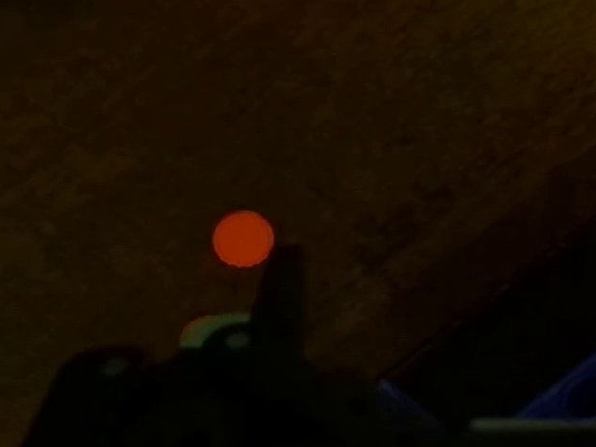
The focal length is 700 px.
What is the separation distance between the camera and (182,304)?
39.5 cm

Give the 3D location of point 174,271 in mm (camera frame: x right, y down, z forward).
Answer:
(-65, 25, 385)

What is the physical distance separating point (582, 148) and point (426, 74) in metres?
0.100

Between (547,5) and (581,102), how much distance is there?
5.7 centimetres

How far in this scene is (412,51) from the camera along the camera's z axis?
33.7 centimetres

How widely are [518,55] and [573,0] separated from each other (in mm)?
37

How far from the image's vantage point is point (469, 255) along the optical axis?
15.48 inches

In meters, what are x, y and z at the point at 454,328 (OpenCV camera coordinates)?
(0.094, 0.063, 0.415)

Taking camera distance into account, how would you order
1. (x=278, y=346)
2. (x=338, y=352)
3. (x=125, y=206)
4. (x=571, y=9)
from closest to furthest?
(x=278, y=346) < (x=571, y=9) < (x=125, y=206) < (x=338, y=352)

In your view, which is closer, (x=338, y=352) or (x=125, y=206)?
(x=125, y=206)

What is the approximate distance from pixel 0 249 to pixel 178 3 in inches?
6.17

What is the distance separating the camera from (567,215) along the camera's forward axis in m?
0.386

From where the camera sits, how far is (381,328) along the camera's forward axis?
0.413 meters

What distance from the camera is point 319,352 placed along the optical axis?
41.8 centimetres

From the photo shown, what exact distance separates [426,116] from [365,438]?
0.285 meters

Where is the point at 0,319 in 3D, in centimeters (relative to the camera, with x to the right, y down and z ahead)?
(-15.6, 5.0, 39.1)

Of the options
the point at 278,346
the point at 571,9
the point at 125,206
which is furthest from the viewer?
the point at 125,206

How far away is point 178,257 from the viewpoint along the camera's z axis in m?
0.381

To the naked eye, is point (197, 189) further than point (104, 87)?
Yes

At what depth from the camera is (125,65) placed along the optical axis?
13.04 inches

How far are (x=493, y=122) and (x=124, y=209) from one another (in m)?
0.196

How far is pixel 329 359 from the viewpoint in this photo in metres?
0.420
